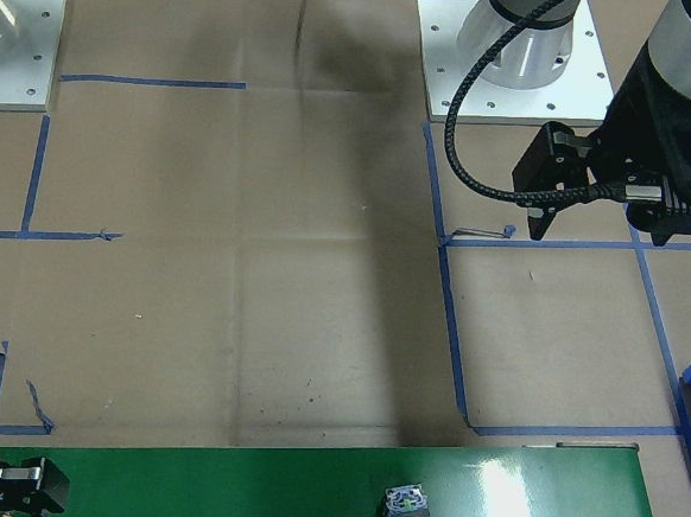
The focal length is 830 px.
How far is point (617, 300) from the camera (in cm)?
95.5
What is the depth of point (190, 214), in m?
0.99
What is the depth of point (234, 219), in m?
0.99
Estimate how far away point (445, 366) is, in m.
0.90
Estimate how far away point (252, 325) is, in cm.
91.5
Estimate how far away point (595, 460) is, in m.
0.78
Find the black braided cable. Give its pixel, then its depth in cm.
(498, 39), 106.4 cm
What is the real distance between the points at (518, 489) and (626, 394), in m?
0.21
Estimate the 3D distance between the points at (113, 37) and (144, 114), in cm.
15.4
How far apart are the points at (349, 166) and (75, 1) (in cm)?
46.7
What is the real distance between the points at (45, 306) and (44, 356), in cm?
5.9
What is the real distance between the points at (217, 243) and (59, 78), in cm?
33.6
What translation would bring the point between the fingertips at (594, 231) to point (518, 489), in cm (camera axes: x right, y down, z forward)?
-1.5, 22.5, 15.6
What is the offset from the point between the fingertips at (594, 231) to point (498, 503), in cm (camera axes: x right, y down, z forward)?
-3.6, 23.7, 15.0
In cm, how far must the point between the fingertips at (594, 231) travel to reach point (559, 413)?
32.4
